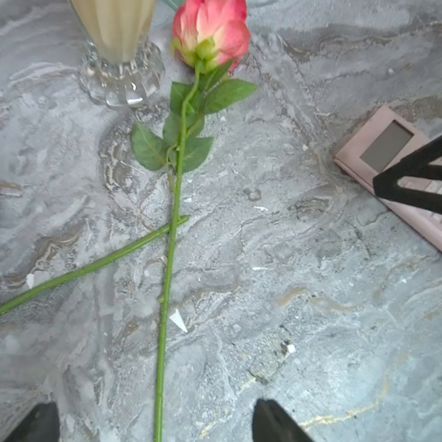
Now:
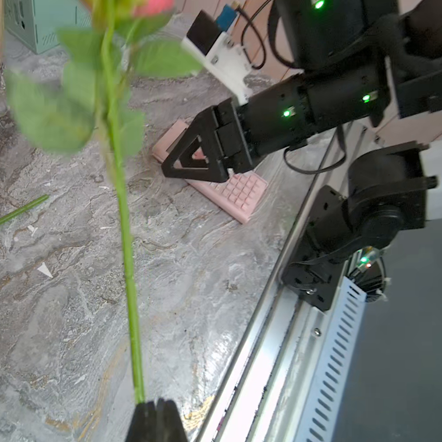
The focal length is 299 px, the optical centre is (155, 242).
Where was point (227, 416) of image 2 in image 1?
out of view
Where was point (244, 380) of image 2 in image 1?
out of view
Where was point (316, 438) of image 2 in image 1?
out of view
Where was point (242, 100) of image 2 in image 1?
moved
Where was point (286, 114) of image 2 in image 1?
moved
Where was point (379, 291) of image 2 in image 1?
out of view
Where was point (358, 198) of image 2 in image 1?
moved
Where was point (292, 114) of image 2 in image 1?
moved
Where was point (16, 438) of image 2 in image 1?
out of view
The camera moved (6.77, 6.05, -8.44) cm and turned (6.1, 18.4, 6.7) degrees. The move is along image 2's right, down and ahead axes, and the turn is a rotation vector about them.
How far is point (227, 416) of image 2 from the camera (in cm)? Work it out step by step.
Same point in image 1: out of view, so can't triangulate
Estimated depth: about 30.5 cm
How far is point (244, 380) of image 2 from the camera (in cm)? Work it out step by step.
Same point in image 1: out of view, so can't triangulate
Estimated depth: about 32.4 cm
